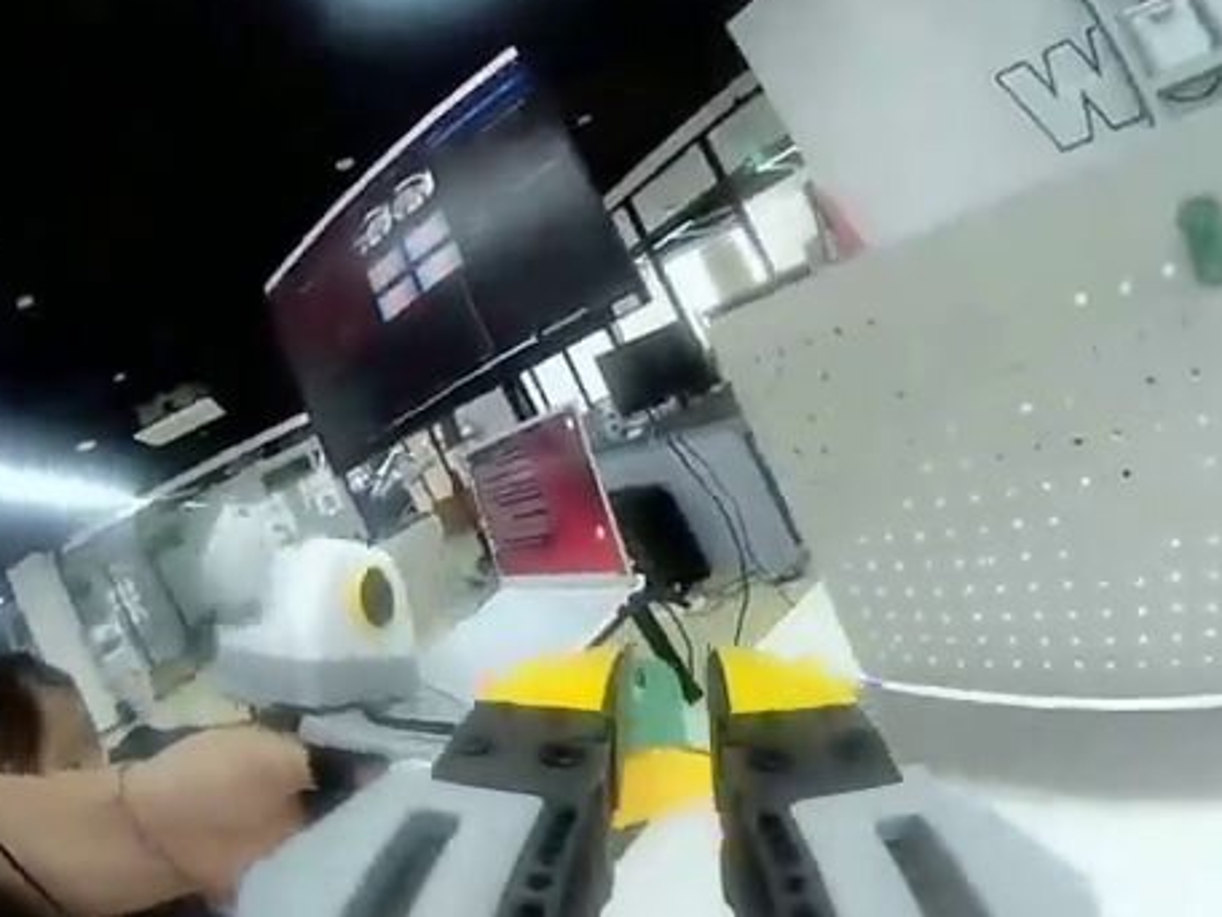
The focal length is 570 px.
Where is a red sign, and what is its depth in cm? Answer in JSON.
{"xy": [545, 502], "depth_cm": 77.6}
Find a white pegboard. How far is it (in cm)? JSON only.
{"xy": [1086, 475], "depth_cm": 24.6}
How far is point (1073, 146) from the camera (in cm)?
183.0
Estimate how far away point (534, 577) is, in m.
0.831
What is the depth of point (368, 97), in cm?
209.5
